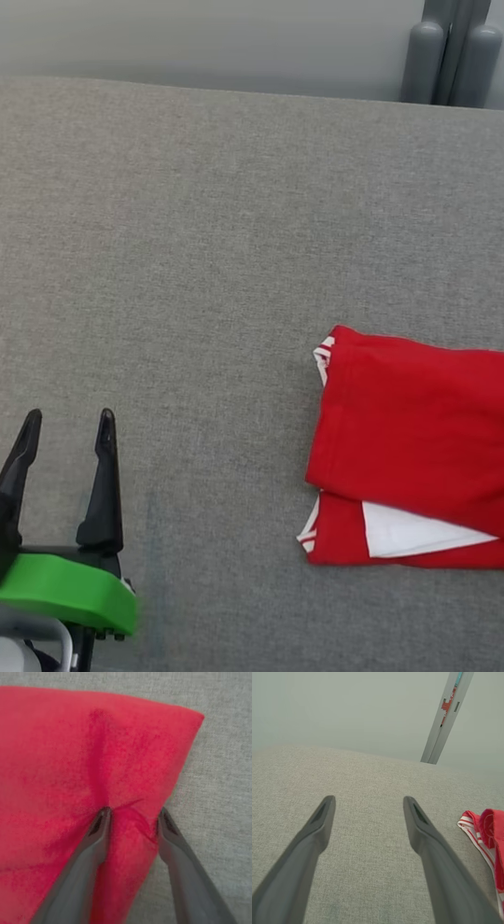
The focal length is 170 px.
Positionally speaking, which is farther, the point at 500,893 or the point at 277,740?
the point at 277,740

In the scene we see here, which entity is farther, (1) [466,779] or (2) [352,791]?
(1) [466,779]

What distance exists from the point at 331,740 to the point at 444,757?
50.2 cm

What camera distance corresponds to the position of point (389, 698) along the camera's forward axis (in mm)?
635

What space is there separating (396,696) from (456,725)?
265mm

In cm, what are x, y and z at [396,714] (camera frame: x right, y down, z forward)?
(7.1, -33.2, 66.7)

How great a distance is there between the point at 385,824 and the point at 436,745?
604 mm

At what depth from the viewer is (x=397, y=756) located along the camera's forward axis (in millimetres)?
768

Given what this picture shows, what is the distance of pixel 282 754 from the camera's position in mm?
378

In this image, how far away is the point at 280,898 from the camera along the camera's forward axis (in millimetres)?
52

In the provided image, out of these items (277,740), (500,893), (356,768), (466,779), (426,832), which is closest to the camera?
(426,832)

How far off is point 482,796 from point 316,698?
66.2cm

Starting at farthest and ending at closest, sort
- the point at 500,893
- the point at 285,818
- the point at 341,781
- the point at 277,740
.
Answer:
the point at 277,740 → the point at 341,781 → the point at 285,818 → the point at 500,893

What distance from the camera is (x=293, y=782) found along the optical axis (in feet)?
0.96

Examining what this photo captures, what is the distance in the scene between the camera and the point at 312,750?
42.1 centimetres

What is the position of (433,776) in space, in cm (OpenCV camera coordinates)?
(12.6, -5.0, 39.5)

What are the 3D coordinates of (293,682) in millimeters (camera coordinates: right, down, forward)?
(-323, -448, 605)

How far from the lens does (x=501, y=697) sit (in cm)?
61.8

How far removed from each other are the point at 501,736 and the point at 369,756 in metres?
0.59

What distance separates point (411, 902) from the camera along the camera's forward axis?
178 mm

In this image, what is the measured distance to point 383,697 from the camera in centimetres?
63.4

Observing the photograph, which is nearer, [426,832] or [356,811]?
[426,832]

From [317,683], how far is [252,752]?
1.294 ft
